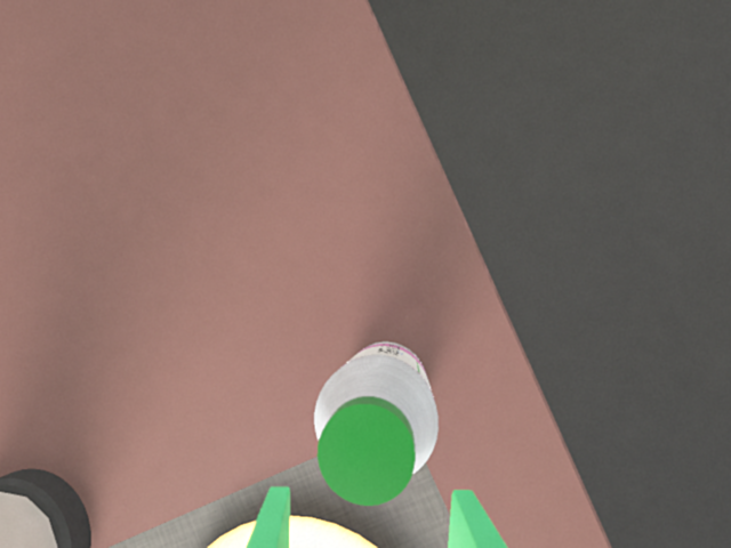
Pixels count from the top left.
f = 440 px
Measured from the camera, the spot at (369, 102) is 28.7 centimetres away.
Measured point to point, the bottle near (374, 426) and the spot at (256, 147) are 21.9 centimetres apart.
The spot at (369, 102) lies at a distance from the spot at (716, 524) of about 126.0 centimetres.
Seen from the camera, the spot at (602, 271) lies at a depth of 108.8 centimetres.
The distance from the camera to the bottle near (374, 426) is 13.4 centimetres.
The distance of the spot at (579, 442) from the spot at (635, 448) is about 12.1 centimetres.
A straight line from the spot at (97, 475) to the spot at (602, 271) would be 110.5 centimetres long.
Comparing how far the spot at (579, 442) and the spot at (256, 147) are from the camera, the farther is the spot at (579, 442).
